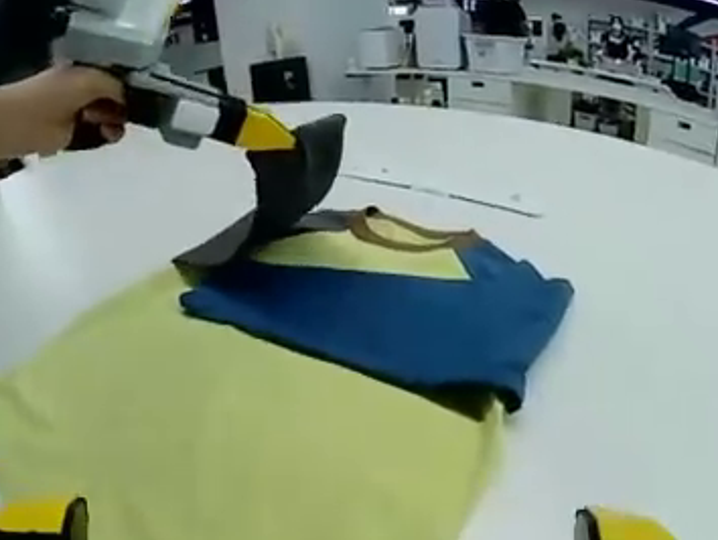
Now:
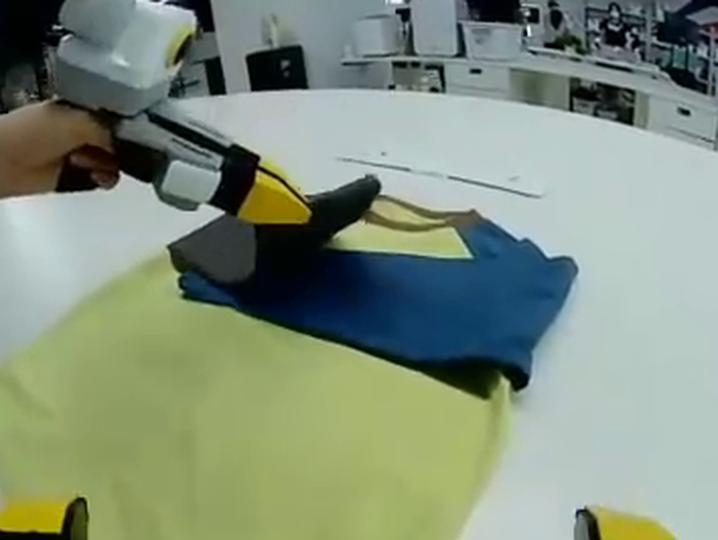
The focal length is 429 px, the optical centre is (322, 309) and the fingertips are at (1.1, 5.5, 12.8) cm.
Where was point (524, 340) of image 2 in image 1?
[518, 363]
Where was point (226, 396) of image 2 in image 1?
[226, 413]
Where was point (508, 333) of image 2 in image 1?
[502, 356]
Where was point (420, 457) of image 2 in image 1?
[414, 477]
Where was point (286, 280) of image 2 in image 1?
[287, 297]
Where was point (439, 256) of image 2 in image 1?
[437, 277]
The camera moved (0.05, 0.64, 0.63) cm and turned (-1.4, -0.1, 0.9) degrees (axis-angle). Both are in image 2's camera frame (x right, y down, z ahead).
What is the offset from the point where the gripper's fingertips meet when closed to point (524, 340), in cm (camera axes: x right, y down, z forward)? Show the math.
In image 1: (518, 363)
Lens distortion: too large to triangulate
Estimated depth ≈ 23.5 cm
Right of the camera ≈ 12.0 cm
Down from the camera ≈ 1.8 cm
From the fingertips = (right, down, depth) − fingertips = (12.0, 1.8, 23.5) − (1.1, 5.5, 12.8) = (10.9, -3.7, 10.7) cm
Would closing now pinch that exact spot? no
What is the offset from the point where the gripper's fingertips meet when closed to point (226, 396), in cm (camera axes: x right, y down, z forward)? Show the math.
In image 1: (226, 413)
Lens distortion: small
Corrected for the turn = (226, 413) rotated by (1.4, 0.1, -0.9) degrees = (229, 403)
Parallax in y = 403 − 396 = 7 px, too small to triangulate
Estimated depth ≈ 25.3 cm
Right of the camera ≈ -5.8 cm
Down from the camera ≈ 5.3 cm
From the fingertips = (right, down, depth) − fingertips = (-5.8, 5.3, 25.3) − (1.1, 5.5, 12.8) = (-6.9, -0.2, 12.5) cm
Would closing now pinch that exact spot? no
